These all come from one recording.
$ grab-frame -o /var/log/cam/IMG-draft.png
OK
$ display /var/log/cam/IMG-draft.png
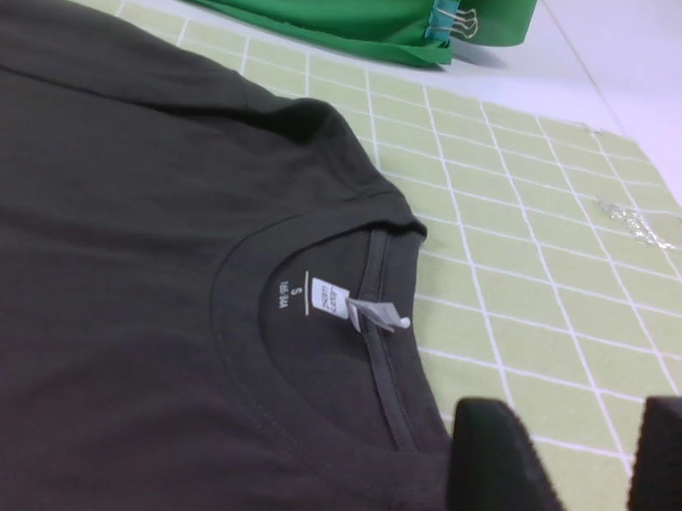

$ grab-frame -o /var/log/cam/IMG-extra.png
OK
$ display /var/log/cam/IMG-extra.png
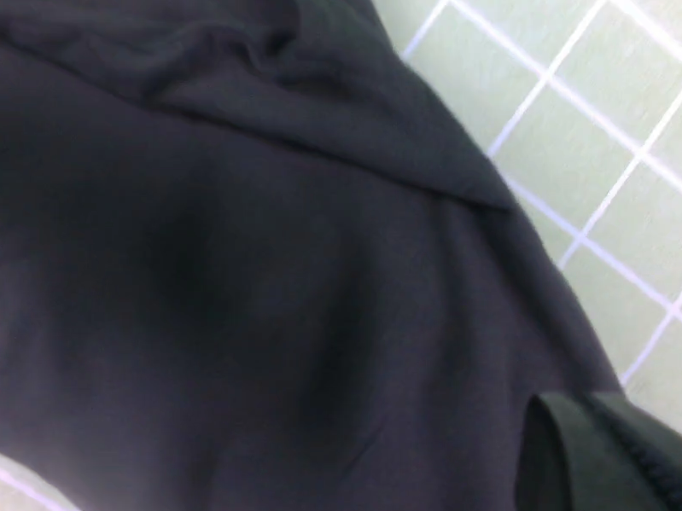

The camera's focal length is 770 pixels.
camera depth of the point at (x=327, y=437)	11 inches
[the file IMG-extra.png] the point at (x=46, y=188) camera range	10 inches
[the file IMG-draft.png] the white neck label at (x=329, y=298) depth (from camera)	15 inches
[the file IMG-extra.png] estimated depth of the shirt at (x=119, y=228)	11 inches
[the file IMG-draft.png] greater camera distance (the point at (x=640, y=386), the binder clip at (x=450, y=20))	the binder clip at (x=450, y=20)
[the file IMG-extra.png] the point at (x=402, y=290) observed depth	11 inches
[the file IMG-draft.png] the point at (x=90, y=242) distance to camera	14 inches
